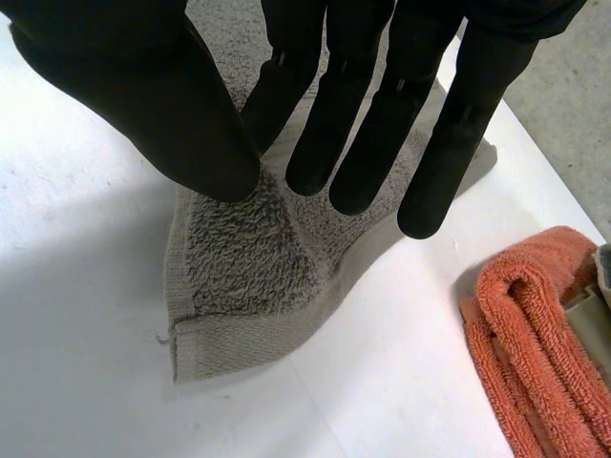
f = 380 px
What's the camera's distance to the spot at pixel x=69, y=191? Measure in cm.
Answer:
The spot at pixel x=69, y=191 sits 14.5 cm from the camera.
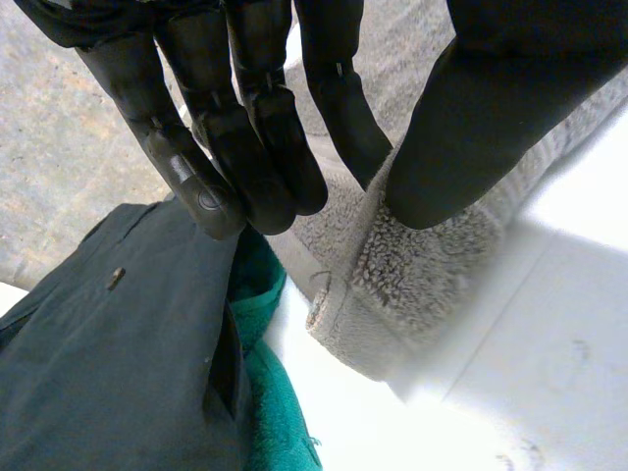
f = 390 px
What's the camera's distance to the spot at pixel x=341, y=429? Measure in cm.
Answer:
The spot at pixel x=341, y=429 sits 16.7 cm from the camera.
